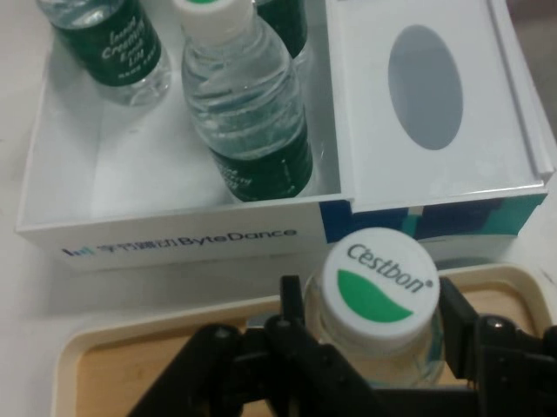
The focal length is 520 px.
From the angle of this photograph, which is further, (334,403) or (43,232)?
(43,232)

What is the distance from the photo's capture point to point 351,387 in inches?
3.88

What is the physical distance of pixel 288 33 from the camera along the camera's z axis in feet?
1.18

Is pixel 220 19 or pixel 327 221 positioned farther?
pixel 327 221

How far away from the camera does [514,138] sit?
0.965ft

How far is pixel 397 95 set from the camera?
1.041ft

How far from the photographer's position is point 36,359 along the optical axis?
14.07 inches

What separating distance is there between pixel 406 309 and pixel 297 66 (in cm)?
28.5

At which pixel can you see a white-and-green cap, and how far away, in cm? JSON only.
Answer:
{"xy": [378, 285], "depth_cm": 15.0}

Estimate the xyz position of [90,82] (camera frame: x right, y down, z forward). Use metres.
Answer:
(-0.144, -0.096, 0.406)

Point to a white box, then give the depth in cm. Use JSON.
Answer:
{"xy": [174, 221], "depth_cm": 30.4}

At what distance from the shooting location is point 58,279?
37.8cm

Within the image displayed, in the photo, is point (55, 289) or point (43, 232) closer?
point (43, 232)

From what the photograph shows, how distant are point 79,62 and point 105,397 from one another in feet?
0.77

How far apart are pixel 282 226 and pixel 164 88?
175 mm

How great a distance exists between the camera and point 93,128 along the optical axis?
1.343ft

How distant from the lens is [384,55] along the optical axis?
0.33m

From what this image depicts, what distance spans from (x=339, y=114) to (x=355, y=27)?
69mm

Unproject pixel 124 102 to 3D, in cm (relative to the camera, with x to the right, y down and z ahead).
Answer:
(-12.1, -8.3, 41.2)
